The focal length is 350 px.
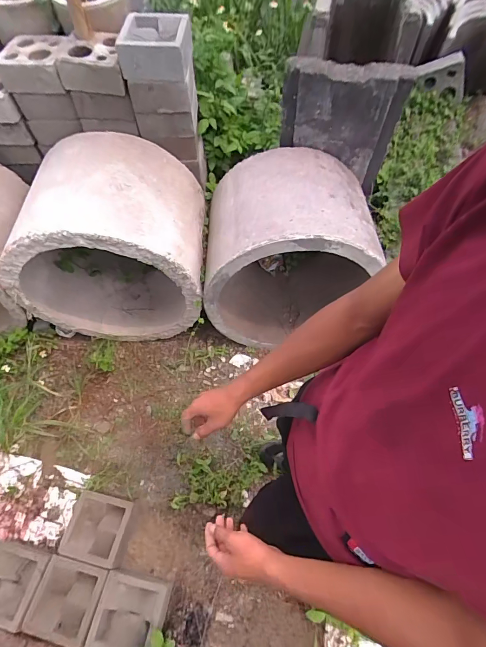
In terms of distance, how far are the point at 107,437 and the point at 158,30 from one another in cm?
141.8

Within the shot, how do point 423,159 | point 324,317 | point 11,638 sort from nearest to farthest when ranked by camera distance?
point 324,317, point 11,638, point 423,159

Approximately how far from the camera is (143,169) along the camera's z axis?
1184 millimetres

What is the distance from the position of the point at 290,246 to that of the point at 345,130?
53.7cm

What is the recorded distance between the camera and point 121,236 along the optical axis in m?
1.05

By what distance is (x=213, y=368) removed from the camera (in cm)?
156.8

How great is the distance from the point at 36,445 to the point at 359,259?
1420 mm

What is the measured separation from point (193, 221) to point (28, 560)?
132.6 cm

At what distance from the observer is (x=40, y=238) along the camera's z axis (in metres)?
1.03

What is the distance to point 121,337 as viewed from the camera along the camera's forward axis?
1605mm

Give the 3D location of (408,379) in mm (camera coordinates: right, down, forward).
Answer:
(142, 48, 301)

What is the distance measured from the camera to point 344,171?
53.39 inches

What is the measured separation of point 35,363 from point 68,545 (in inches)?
29.71

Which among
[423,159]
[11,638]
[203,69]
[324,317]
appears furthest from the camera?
[423,159]

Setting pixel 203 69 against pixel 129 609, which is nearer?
pixel 129 609

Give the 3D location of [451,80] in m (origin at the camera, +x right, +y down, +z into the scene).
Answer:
(0.986, -1.150, 1.653)

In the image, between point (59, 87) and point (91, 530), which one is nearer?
point (59, 87)

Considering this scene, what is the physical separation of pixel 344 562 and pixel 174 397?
1.13 m

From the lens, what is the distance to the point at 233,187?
4.281 feet

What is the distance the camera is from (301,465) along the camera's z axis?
0.53 metres

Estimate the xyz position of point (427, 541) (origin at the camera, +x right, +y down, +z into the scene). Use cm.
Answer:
(15.3, 18.1, 29.0)

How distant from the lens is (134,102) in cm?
113.1

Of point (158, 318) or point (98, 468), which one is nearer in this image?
point (98, 468)
